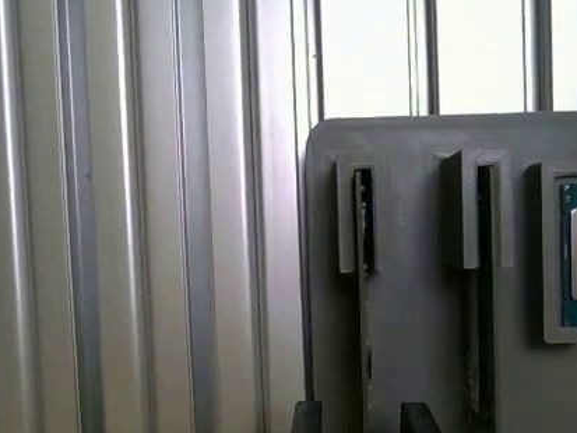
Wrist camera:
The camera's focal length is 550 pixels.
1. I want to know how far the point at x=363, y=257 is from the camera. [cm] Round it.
16
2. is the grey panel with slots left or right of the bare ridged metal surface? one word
Right
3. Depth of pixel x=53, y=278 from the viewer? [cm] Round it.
20
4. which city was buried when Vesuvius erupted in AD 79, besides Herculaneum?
Pompeii was buried by the eruption too.
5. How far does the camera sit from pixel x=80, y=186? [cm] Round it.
20
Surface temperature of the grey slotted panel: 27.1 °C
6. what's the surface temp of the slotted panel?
The grey slotted panel's surface is at 27.1 °C.
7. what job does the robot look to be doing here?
It looks to be handling computer parts that go in or out of a slotted holder.
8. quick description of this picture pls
A grey plastic panel with raised slots and a partly visible green-and-silver chip-like part in a frame sits on a ridged silver metal surface, with two dark gripper tips at the bottom edge.
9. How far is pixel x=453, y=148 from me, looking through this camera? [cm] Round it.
18
